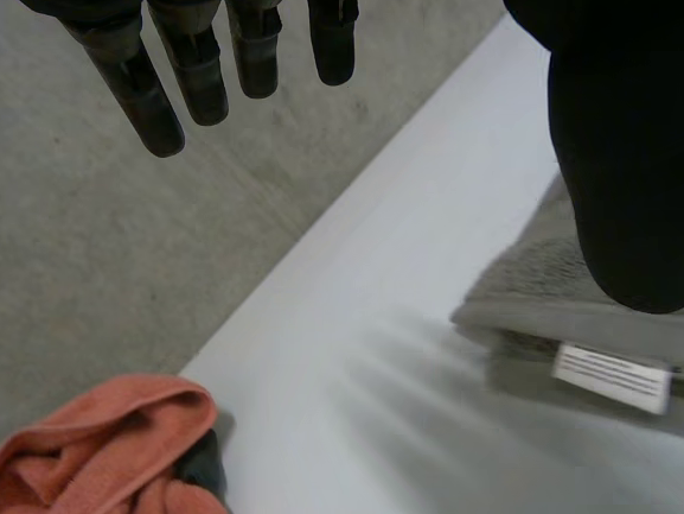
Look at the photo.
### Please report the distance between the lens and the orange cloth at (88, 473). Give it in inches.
around 13.5 inches

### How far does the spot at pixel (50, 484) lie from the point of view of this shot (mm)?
around 353 millimeters

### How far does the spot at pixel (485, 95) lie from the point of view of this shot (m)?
around 0.587 meters

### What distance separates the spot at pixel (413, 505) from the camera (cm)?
around 23.0 centimeters

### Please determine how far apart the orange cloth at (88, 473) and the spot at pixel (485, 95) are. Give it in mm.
around 574 millimeters

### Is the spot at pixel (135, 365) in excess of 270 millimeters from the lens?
yes

